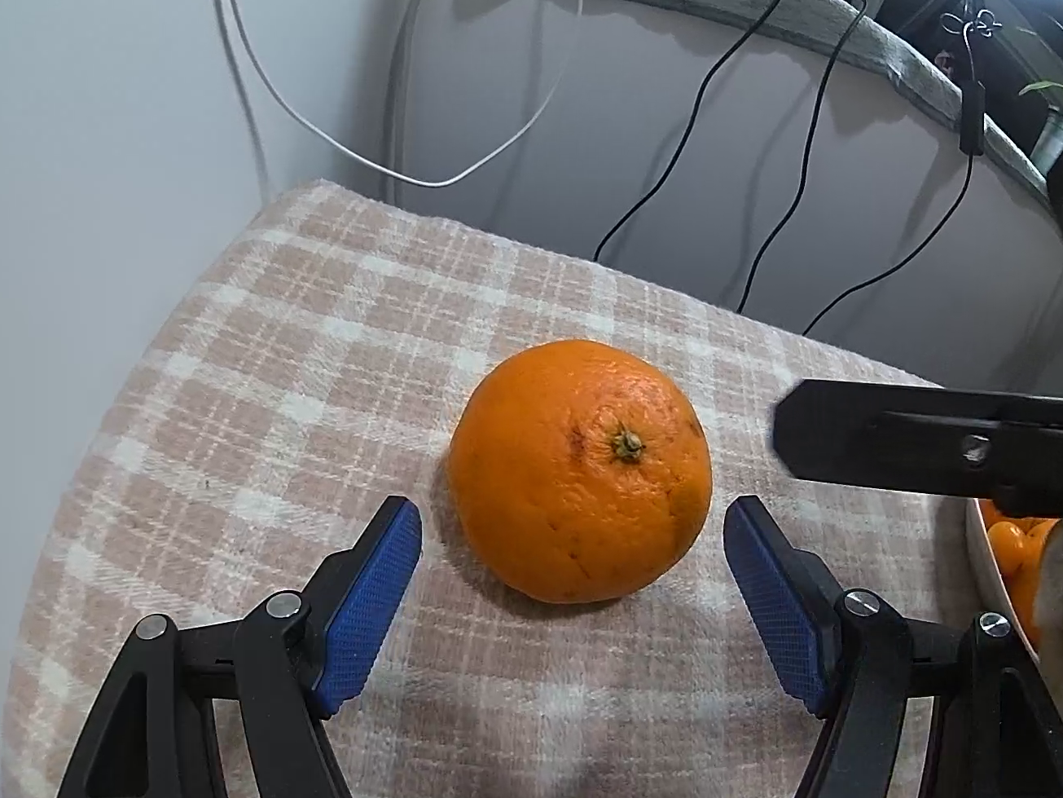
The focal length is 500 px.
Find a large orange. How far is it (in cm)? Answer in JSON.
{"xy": [580, 456], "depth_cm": 11.3}
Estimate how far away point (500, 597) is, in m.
0.13
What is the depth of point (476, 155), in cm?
38.3
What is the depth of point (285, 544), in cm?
11.9
